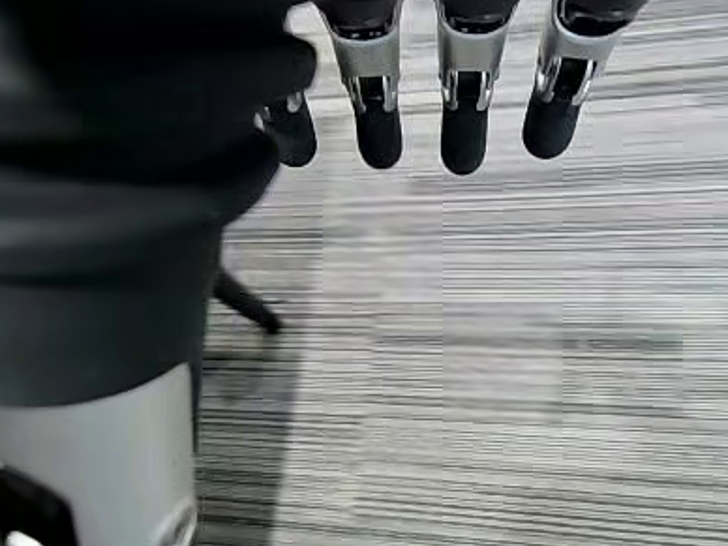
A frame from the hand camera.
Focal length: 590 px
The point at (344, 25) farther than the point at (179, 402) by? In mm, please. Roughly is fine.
47
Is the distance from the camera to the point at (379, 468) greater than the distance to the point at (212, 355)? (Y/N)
N
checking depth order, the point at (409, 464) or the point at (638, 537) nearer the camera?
point at (638, 537)
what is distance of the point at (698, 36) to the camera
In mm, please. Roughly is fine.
727
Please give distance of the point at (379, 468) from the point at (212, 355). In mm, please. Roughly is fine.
260
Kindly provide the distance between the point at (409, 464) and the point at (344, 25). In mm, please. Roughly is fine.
567
